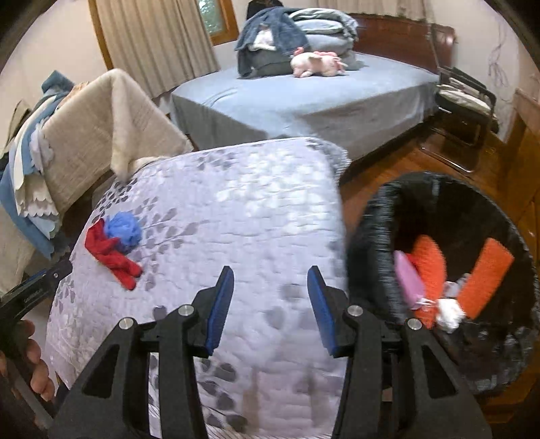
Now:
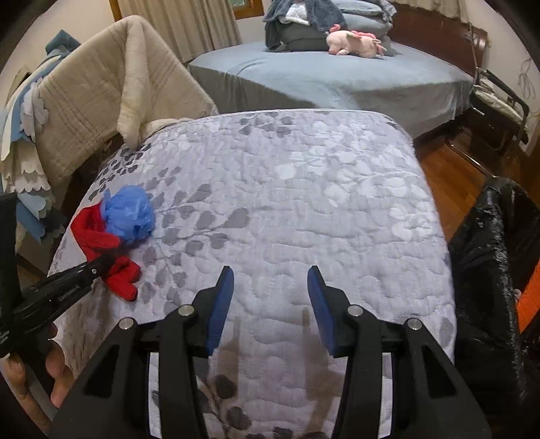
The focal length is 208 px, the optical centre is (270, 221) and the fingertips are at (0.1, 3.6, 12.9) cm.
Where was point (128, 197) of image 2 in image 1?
[124, 219]
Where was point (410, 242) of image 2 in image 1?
[297, 236]
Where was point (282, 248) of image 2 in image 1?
[212, 245]
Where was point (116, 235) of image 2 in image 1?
[117, 244]
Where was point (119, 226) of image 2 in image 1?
[119, 238]
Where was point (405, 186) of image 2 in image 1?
[304, 196]
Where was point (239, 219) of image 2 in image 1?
[191, 229]
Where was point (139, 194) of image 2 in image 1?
[131, 217]
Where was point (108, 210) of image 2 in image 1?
[110, 229]
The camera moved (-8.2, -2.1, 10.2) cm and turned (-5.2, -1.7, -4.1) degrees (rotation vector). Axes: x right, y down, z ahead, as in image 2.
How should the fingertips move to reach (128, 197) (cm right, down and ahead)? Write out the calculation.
Match in image 1: (124, 219)
Lens distortion: too large to triangulate
Depth: about 19.8 cm
Right of the camera: about -16.5 cm
Down from the camera: about -2.8 cm
From the fingertips = (right, down, depth) - fingertips = (-16.5, -2.8, 19.8) - (0.1, 3.6, 12.9) = (-16.6, -6.4, 6.9) cm
Between the fingers? no
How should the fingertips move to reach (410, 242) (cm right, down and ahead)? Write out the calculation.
Match in image 1: (297, 236)
Lens distortion: too large to triangulate
Depth: about 15.3 cm
Right of the camera: about 12.4 cm
Down from the camera: about 1.9 cm
From the fingertips = (right, down, depth) - fingertips = (12.4, 1.9, 15.3) - (0.1, 3.6, 12.9) = (12.3, -1.7, 2.4) cm
Between the fingers? no
